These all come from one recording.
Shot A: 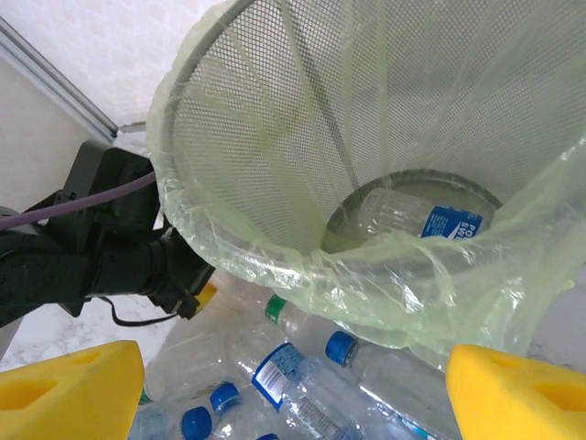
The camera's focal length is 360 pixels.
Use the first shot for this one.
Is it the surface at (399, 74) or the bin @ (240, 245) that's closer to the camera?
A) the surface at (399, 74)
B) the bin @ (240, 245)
B) the bin @ (240, 245)
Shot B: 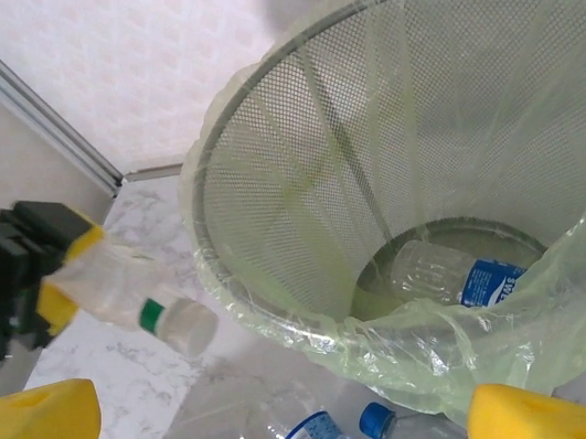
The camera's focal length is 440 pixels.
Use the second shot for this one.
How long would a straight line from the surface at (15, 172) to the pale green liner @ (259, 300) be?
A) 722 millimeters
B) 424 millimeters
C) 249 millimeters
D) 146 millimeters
A) 722 millimeters
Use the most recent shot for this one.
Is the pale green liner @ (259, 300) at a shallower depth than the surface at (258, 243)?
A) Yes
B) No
A) Yes
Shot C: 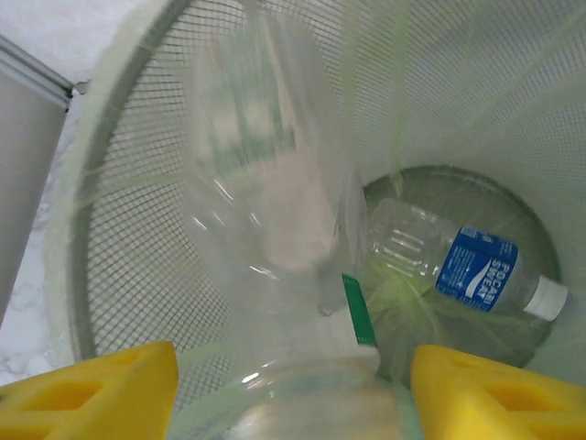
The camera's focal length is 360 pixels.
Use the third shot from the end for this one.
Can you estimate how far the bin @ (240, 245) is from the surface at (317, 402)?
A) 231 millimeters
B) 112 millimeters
A) 231 millimeters
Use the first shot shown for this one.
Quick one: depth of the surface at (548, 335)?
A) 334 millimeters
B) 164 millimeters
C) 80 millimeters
A) 334 millimeters
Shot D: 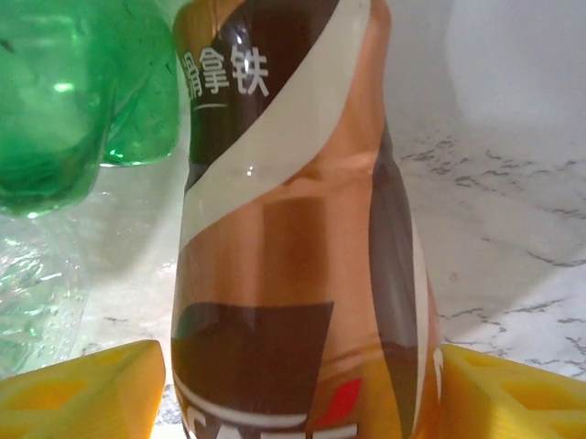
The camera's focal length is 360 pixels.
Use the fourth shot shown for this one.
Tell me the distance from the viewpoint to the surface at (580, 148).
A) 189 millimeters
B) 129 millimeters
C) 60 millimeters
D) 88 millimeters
D) 88 millimeters
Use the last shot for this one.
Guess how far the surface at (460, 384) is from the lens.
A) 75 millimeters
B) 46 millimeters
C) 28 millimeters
A) 75 millimeters
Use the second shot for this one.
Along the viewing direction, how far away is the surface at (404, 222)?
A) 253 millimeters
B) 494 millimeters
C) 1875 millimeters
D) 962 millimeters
B) 494 millimeters
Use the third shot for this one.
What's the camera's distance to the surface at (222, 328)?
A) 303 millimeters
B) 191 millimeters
B) 191 millimeters
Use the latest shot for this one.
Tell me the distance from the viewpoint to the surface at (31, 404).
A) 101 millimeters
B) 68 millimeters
B) 68 millimeters
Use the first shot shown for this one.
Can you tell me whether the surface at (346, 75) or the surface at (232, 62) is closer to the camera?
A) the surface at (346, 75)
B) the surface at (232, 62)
B) the surface at (232, 62)
